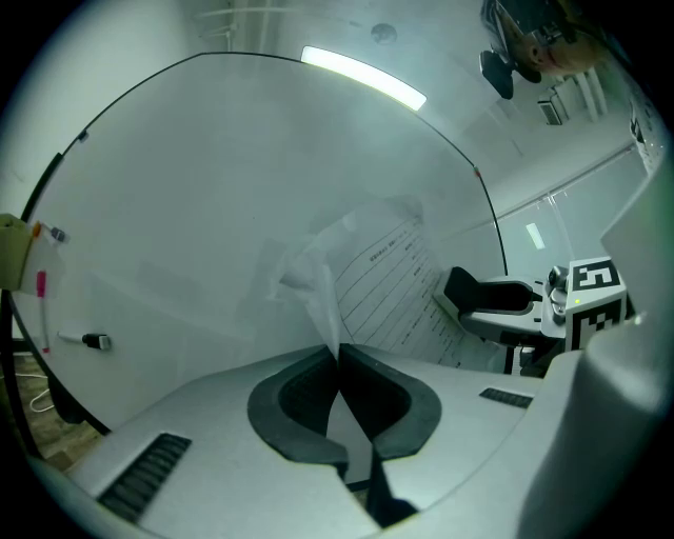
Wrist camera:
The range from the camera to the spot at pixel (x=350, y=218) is 6.4 inches.
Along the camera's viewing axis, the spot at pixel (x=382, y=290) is 6.2 inches out.
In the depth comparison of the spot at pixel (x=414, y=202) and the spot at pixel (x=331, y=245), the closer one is the spot at pixel (x=331, y=245).
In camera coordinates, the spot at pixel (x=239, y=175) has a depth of 5.5 inches.
